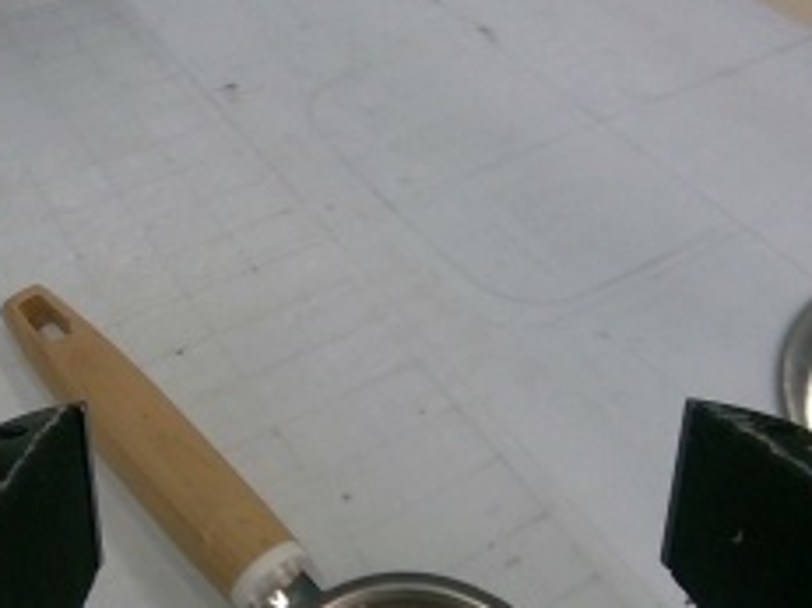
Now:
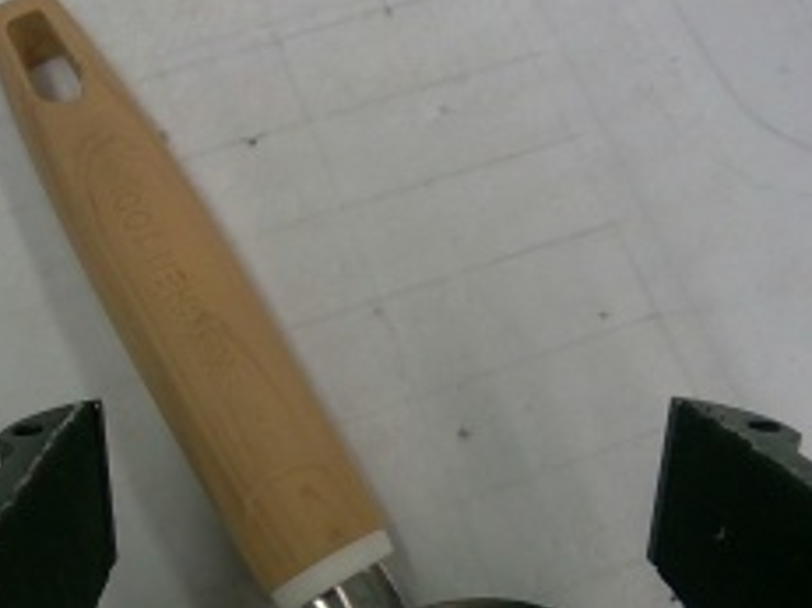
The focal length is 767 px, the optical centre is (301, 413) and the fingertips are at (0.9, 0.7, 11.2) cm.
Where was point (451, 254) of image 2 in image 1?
[317, 394]
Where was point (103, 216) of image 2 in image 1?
[92, 393]
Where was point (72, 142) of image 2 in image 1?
[67, 359]
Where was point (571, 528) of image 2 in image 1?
[431, 543]
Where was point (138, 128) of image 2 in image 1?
[109, 348]
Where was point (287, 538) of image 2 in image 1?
[234, 550]
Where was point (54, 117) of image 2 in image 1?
[55, 348]
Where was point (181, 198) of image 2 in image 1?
[139, 378]
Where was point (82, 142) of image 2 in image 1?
[75, 358]
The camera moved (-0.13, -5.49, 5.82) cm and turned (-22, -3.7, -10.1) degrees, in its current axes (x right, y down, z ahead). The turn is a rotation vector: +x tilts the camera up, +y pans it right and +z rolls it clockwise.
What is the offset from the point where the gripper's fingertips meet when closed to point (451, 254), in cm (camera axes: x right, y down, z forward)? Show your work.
Same point in image 1: (317, 394)
Lens distortion: small
Without the rotation = (317, 394) rotated by (22, 3.7, 10.1) degrees = (402, 90)
Shift in y = 90 − 254 = -164 px
Pixels from centre = 90 − 413 = -323 px
Depth = (focal length × move down − pixels from centre × move ahead) / shift = (767 × (-5.49) − (-323) × 5.82) / (-164) = (-4210.83 − (-1879.86)) / (-164) = -2330.97 / (-164) = 14.2 cm
Right of the camera = (x − centre x) × depth / focal length = (451 − 301) × 14.2 / 767 = 2.8 cm
Down from the camera = (y − centre y) × depth / focal length = (254 − 413) × 14.2 / 767 = -2.9 cm
From the fingertips = (right, down, depth) − fingertips = (2.8, -2.9, 14.2) − (0.9, 0.7, 11.2) = (1.9, -3.6, 3.0) cm
Between the fingers? no
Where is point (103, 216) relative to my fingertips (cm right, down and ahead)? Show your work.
Same point in image 1: (92, 393)
Lens distortion: small
Without the rotation = (92, 393) rotated by (22, 3.7, 10.1) degrees = (162, 47)
Shift in y = 47 − 216 = -169 px
Pixels from centre = 47 − 413 = -366 px
Depth = (focal length × move down − pixels from centre × move ahead) / shift = (767 × (-5.49) − (-366) × 5.82) / (-169) = (-4210.83 − (-2130.12)) / (-169) = -2080.71 / (-169) = 12.3 cm
Right of the camera = (x − centre x) × depth / focal length = (103 − 301) × 12.3 / 767 = -3.2 cm
Down from the camera = (y − centre y) × depth / focal length = (216 − 413) × 12.3 / 767 = -3.2 cm
From the fingertips = (right, down, depth) − fingertips = (-3.2, -3.2, 12.3) − (0.9, 0.7, 11.2) = (-4.1, -3.9, 1.1) cm
Between the fingers? no
